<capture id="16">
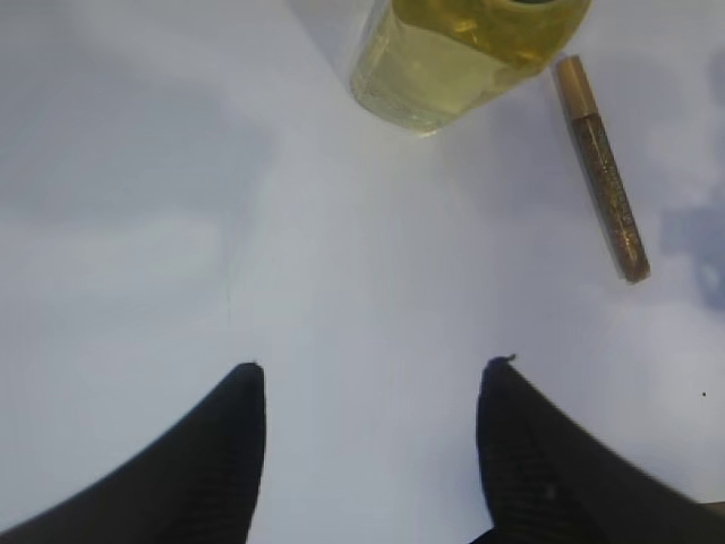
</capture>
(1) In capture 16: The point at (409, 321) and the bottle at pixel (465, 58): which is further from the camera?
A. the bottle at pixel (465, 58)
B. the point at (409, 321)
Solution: B.
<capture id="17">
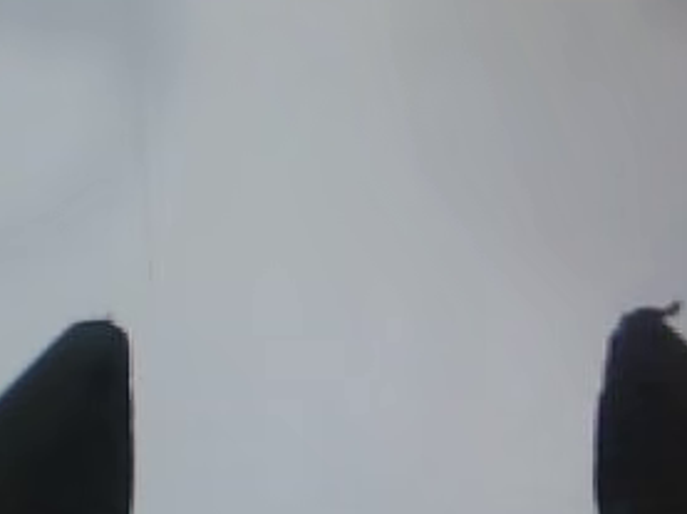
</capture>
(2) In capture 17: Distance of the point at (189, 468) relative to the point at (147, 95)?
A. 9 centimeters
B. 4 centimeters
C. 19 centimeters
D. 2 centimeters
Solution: A.
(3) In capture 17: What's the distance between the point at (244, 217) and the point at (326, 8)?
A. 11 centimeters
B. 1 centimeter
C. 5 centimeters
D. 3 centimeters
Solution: C.
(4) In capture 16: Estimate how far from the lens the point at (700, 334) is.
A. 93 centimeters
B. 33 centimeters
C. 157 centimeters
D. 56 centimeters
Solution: B.
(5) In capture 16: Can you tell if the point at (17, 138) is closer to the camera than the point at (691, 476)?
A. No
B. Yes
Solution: B.
